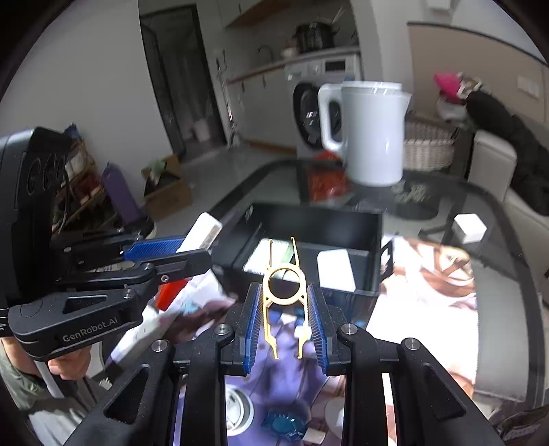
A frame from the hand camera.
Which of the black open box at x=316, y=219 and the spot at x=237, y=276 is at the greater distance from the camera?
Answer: black open box at x=316, y=219
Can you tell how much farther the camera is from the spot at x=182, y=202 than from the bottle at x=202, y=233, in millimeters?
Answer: 1273
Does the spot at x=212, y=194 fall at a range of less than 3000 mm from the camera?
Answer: yes
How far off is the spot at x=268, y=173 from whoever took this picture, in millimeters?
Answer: 590
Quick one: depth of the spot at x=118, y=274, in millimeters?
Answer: 79
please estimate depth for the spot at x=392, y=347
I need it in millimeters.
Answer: 65
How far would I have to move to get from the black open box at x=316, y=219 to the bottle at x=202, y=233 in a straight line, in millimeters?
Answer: 160
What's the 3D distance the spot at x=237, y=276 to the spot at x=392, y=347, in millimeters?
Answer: 167
